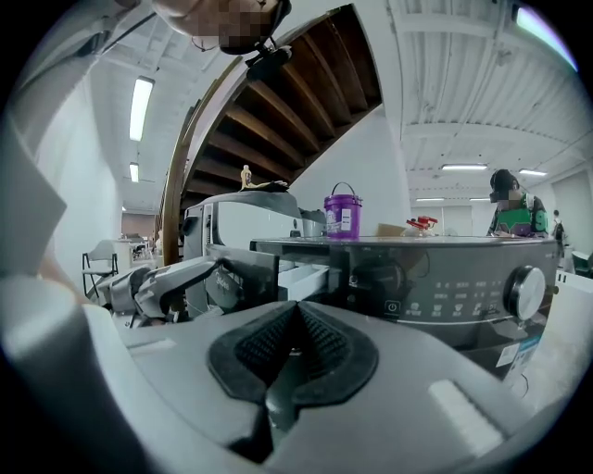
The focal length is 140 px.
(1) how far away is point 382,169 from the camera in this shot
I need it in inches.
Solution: 55.3
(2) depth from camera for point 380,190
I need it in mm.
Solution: 1439
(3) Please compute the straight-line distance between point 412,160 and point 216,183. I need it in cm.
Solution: 397.4
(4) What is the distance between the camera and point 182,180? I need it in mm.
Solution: 1126
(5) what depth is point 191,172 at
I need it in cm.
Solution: 104.3
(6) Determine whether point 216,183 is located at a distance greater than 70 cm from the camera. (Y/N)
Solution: Y.
